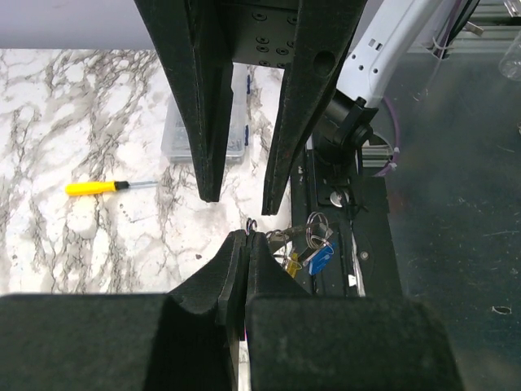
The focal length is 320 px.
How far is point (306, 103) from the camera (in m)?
0.121
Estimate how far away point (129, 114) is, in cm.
59.5
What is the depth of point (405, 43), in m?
0.375
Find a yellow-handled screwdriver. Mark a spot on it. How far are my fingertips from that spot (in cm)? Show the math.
Where the fingertips would meet: at (248, 239), depth: about 14.9 cm
Yellow-handled screwdriver: at (87, 187), depth: about 50.8 cm
Ahead = object depth - fingertip depth = 50.8 - 14.9 = 35.9 cm
Right of the fingertips: about -27.5 cm
Down from the fingertips: about -3.8 cm
Distance = sqrt(ahead^2 + right^2 + down^2) = sqrt(35.9^2 + (-27.5)^2 + (-3.8)^2) = 45.4 cm
